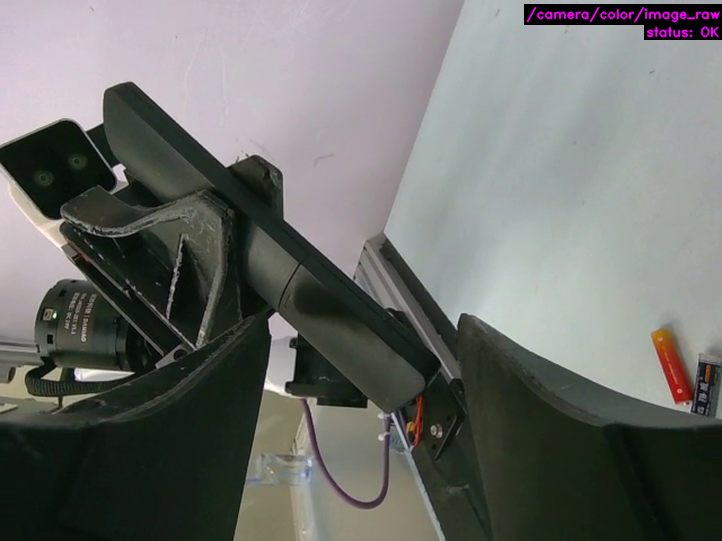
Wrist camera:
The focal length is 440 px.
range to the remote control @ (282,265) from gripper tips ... 3.3 cm
